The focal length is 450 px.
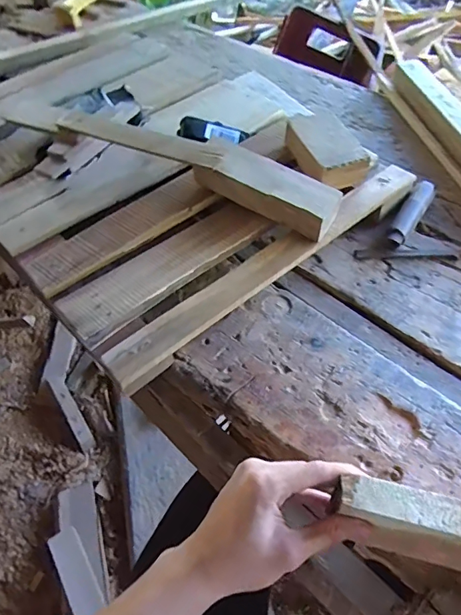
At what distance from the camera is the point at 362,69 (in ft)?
4.44

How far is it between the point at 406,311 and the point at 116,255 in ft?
1.15

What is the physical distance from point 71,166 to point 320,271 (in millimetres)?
385

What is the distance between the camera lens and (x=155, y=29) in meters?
1.01

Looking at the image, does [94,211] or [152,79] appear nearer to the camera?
[94,211]

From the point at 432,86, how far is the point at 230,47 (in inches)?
17.38

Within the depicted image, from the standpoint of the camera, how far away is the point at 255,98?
0.73 metres

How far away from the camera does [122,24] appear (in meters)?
0.98

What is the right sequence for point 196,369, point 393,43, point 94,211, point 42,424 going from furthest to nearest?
point 393,43 > point 42,424 > point 94,211 > point 196,369

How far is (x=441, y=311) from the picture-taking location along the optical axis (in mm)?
519

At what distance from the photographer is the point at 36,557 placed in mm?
1013

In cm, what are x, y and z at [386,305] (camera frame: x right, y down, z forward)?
(18.5, -0.3, 53.0)

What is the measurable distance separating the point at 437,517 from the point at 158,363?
28.1 cm

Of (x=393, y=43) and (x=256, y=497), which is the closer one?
(x=256, y=497)

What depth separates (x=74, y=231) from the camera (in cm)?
58.8

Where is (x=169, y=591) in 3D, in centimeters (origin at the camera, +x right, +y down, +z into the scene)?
(-4.4, 20.3, 32.0)

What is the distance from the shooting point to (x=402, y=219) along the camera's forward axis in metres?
0.58

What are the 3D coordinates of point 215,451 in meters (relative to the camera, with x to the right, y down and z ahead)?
(-0.016, 0.153, 0.474)

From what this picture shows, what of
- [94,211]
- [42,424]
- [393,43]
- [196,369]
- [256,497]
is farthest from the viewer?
[393,43]

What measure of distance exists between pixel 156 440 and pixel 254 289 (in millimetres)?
752

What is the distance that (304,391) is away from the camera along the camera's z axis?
462mm

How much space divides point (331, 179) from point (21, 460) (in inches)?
41.34

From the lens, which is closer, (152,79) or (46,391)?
(152,79)
